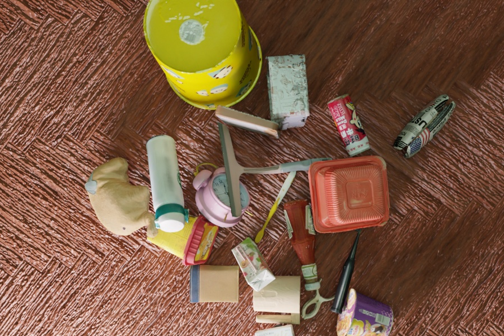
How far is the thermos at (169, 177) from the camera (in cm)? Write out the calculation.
Edges: (160, 135), (173, 232)
Actual size parallel to the image plane ≈ 21.4 cm
Apparent size = √((173 − 160)² + (232 − 135)²) = 98 px
Focal length ≈ 520 px
Distance from the camera = focal length × actual size / apparent size = 520 × 21.4 / 98 = 113.6 cm
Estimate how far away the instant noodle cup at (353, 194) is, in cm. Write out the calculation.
Edges: (310, 194), (388, 194)
Actual size parallel to the image plane ≈ 17.4 cm
Apparent size = 388 − 310 = 78 px
Distance from the camera = focal length × actual size / apparent size = 520 × 17.4 / 78 = 116.0 cm
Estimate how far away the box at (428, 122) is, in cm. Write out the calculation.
Edges: (396, 149), (448, 96)
Actual size parallel to the image plane ≈ 16.6 cm
Apparent size = √((448 − 396)² + (149 − 96)²) = 74 px
Distance from the camera = focal length × actual size / apparent size = 520 × 16.6 / 74 = 116.6 cm
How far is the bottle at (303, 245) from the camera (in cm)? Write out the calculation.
Edges: (296, 200), (311, 290)
Actual size parallel to the image plane ≈ 20.8 cm
Apparent size = √((311 − 296)² + (290 − 200)²) = 91 px
Distance from the camera = focal length × actual size / apparent size = 520 × 20.8 / 91 = 118.9 cm
